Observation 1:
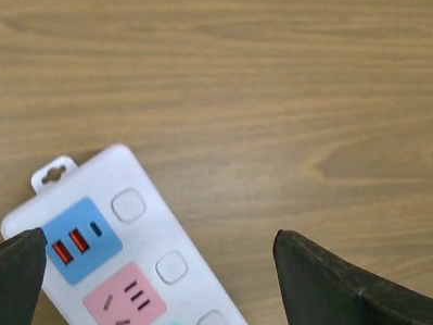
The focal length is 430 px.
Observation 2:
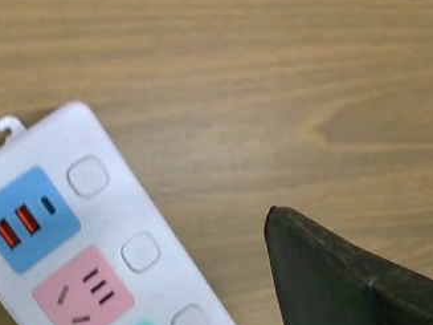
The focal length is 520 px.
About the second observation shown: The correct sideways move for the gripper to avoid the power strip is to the right.
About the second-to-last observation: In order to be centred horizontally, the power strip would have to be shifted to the right.
